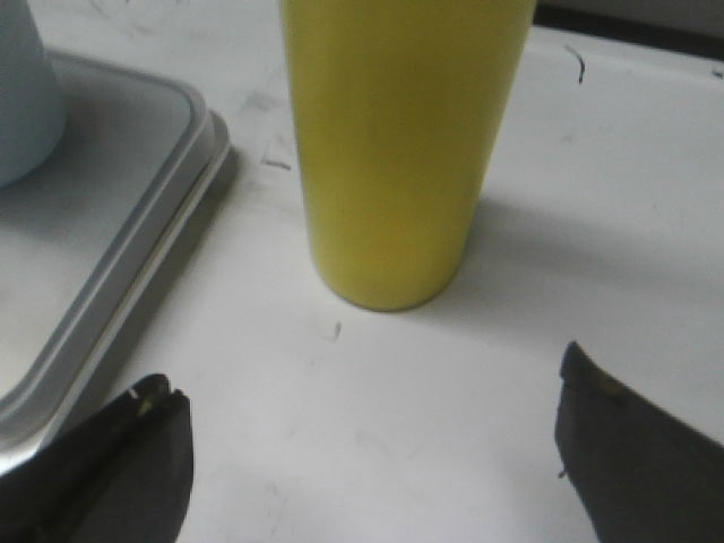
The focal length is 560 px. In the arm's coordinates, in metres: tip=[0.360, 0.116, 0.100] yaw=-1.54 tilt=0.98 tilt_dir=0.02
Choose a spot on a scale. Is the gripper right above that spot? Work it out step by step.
Scale: at (92, 221)
Spot straight below the gripper: (372, 499)
Offset right in the picture ≈ -0.094 m
Offset up in the picture ≈ 0.083 m
Picture right, in the arm's axes = (cos(yaw), sin(yaw)) = (cos(-1.54), sin(-1.54)) = (0.031, -1.000)
Picture up, in the arm's axes = (-sin(yaw), cos(yaw)) = (1.000, 0.031)
Move = offset right × picture right + offset up × picture up = -0.094 × (0.031, -1.000) + 0.083 × (1.000, 0.031) = (0.080, 0.097) m
Target = tip + move = (0.360, 0.116) + (0.080, 0.097) = (0.440, 0.213) m
Distance to move = √(0.080² + 0.097²) = 0.126 m
Lined up (within 0.02 m)? 0.126 ≥ 0.02, so no
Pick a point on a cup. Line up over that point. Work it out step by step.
Cup: at (401, 82)
Spot straight below the gripper: (372, 499)
Offset right in the picture ≈ 0.008 m
Offset up in the picture ≈ 0.063 m
Picture right, in the arm's axes = (cos(yaw), sin(yaw)) = (cos(-1.54), sin(-1.54)) = (0.031, -1.000)
Picture up, in the arm's axes = (-sin(yaw), cos(yaw)) = (1.000, 0.031)
Move = offset right × picture right + offset up × picture up = 0.008 × (0.031, -1.000) + 0.063 × (1.000, 0.031) = (0.063, -0.006) m
Target = tip + move = (0.360, 0.116) + (0.063, -0.006) = (0.423, 0.110) m
Distance to move = √(0.063² + (-0.006)²) = 0.063 m
Lined up before the move (within 0.02 m)? 0.063 ≥ 0.02, so no
